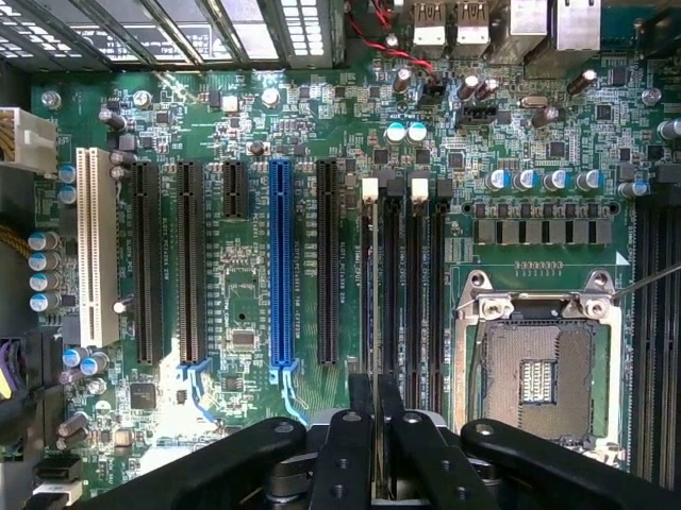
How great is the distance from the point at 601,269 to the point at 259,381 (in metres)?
0.164

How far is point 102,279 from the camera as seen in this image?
179mm

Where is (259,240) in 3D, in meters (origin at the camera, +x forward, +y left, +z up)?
(0.190, 0.037, 0.009)

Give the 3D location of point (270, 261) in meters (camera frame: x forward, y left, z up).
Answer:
(0.183, 0.030, -0.001)

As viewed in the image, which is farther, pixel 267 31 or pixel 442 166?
pixel 442 166

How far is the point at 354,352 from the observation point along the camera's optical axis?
0.191 metres

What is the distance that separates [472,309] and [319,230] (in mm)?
77

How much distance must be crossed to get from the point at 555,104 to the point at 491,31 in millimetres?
44

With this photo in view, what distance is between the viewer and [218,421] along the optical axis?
0.194 metres

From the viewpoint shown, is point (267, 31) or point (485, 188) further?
point (485, 188)

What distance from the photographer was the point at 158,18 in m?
0.146

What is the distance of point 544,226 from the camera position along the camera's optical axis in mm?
184

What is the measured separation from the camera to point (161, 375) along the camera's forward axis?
0.634 ft

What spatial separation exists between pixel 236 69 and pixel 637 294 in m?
0.209

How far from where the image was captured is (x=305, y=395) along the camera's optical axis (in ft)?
0.634

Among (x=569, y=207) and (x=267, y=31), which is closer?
(x=267, y=31)

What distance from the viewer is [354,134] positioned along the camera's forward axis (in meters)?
0.188

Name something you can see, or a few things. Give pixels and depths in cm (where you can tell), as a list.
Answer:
- ram (376, 308)
- green motherboard (244, 308): 19.2 cm
- empty silver processor socket (537, 373): 18.9 cm
